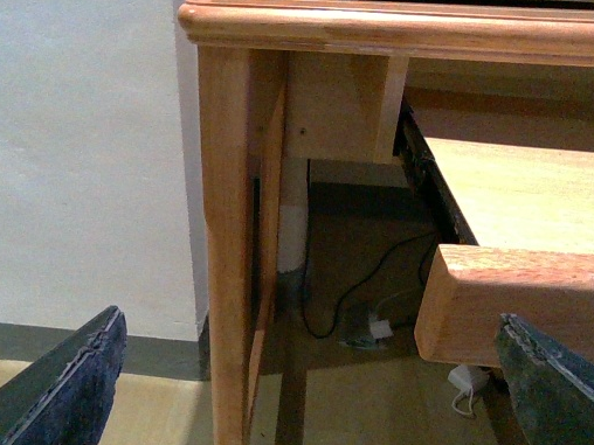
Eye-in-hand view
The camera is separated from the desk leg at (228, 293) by 42.8 cm.
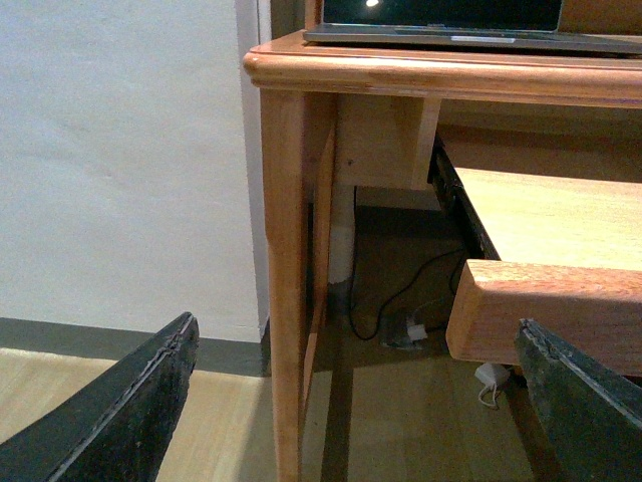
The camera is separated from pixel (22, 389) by 94.0 cm.
